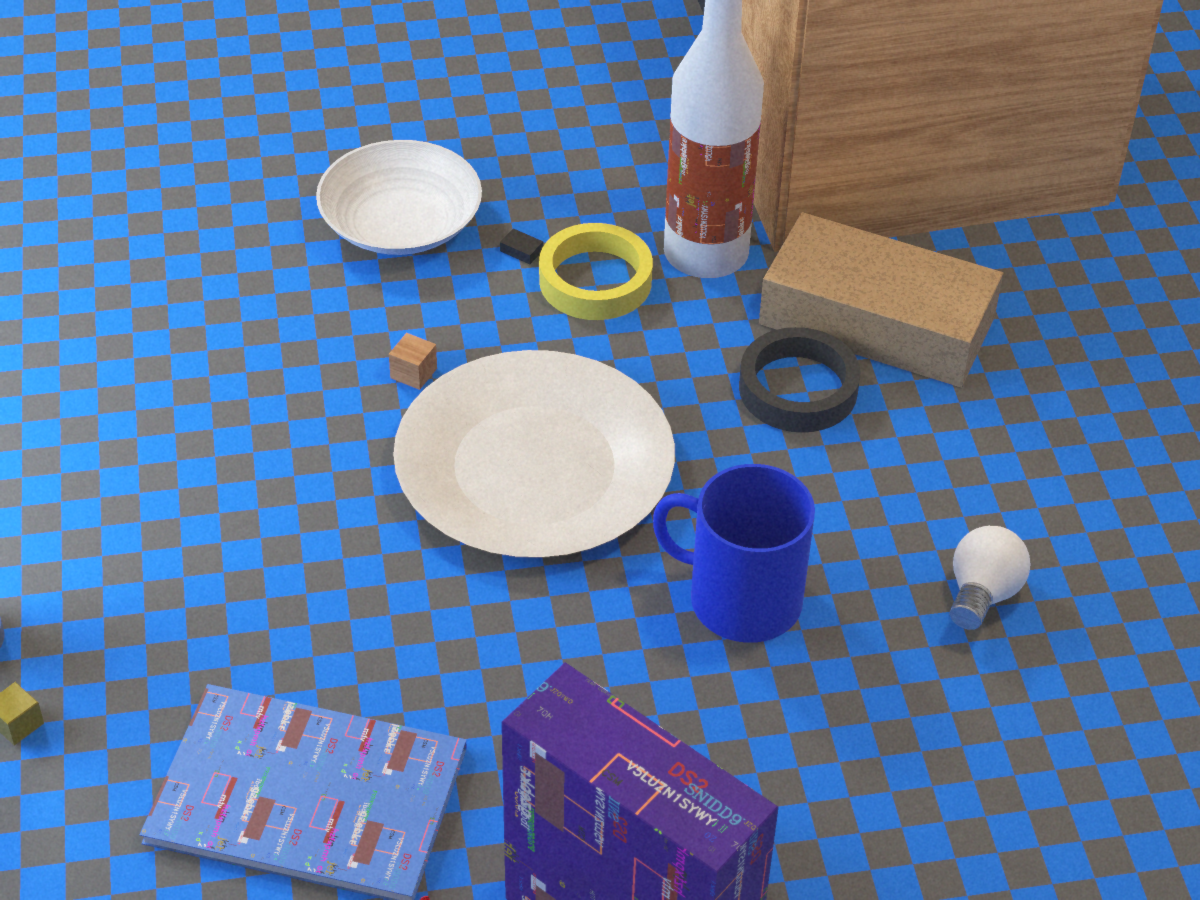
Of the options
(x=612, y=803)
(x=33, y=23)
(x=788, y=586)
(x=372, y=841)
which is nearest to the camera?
(x=612, y=803)

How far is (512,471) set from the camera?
184.5 centimetres

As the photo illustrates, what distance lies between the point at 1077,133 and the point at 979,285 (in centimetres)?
18.9

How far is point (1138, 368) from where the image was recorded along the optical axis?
1943mm

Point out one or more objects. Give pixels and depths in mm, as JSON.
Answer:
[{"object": "block", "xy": [521, 246], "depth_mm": 2017}, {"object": "book", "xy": [306, 793], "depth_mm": 1622}]

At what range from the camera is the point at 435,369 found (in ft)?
6.32

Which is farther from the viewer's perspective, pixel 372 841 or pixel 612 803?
pixel 372 841

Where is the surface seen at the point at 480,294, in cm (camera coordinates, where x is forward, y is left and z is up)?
(199.0, 10.4, 13.5)

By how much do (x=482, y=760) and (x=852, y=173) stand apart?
0.64 metres

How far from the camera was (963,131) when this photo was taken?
77.80 inches

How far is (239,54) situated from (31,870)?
36.17 inches

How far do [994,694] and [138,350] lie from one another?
77.0cm

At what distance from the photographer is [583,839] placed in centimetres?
144.8

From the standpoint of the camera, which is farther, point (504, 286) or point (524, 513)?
point (504, 286)

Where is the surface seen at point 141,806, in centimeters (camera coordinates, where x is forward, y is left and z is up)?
(162.7, 32.6, -25.3)

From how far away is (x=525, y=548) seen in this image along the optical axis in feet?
5.81

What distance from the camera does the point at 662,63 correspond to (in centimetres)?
221.4

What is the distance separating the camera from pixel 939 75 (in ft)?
6.31
